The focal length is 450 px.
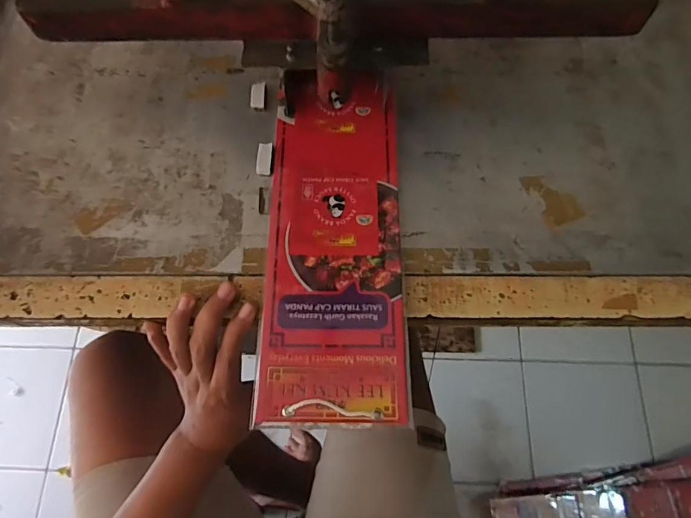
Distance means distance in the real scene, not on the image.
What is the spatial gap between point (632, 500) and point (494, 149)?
109.9 centimetres

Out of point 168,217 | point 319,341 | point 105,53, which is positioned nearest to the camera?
point 319,341

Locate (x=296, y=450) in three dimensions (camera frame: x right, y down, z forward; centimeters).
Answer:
(-10.4, 40.8, 96.7)

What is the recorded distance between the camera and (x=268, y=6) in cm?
34.6

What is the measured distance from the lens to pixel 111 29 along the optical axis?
35.6 cm

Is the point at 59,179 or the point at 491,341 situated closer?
the point at 59,179

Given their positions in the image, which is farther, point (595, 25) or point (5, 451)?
point (5, 451)

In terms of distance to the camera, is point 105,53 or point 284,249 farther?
point 105,53

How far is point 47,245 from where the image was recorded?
1.196 ft

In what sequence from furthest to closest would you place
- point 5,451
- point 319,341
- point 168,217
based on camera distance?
point 5,451
point 168,217
point 319,341

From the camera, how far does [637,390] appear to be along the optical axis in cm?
122.4

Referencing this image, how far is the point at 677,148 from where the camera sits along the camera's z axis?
39.6cm

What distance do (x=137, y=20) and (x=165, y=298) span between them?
8.53 inches

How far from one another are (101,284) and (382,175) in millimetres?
244

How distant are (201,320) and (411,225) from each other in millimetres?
182

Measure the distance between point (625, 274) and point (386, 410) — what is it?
0.715ft

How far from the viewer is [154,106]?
1.346 ft

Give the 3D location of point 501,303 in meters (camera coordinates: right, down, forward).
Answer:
(0.121, 0.034, 0.356)

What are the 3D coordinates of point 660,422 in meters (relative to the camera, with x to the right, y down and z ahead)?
(0.798, 0.414, 1.167)

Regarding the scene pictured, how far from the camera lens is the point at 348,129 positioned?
401mm

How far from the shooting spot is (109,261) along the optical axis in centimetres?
36.0

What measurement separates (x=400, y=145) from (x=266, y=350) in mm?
206

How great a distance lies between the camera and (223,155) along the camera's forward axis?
394 mm
